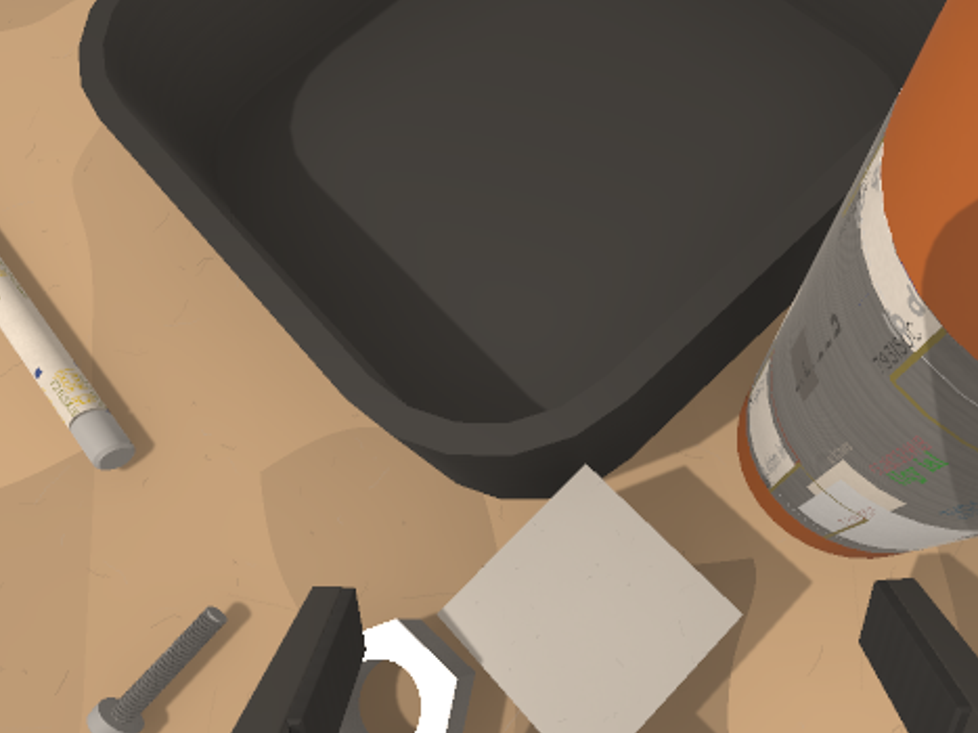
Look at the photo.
<question>In which lateral direction, left or right, does the surface at (683,465) sit relative to the gripper?</question>
<answer>Right</answer>
<question>From the wrist camera, does the nut show up left or right of the gripper?</question>
<answer>Left</answer>
<question>In the image seen by the wrist camera, must the arm shift upward or downward to aim at the bolt at (128,711)?</question>
<answer>Down</answer>
<question>how much sideways and how much vertical for the gripper to target the surface at (570,292)
In millimetres, please.</question>
<answer>6 mm to the left and 34 mm up</answer>
<question>How much do I need to move up or down, in my own frame, to center the gripper on the pen? In millimetres, please.</question>
<answer>26 mm up</answer>
<question>After going 10 mm forward, am I still short of the bolt at (128,711)?</question>
<answer>Yes</answer>
